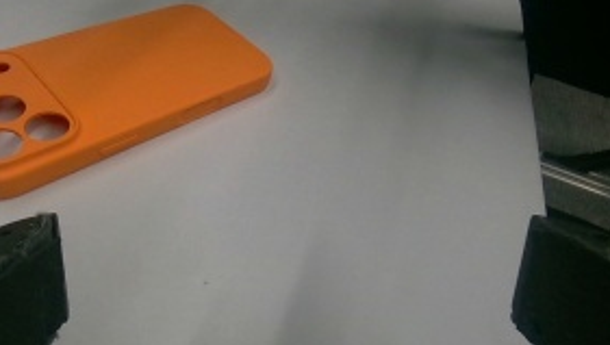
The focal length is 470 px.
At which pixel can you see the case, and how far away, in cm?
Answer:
(103, 94), 19.8 cm
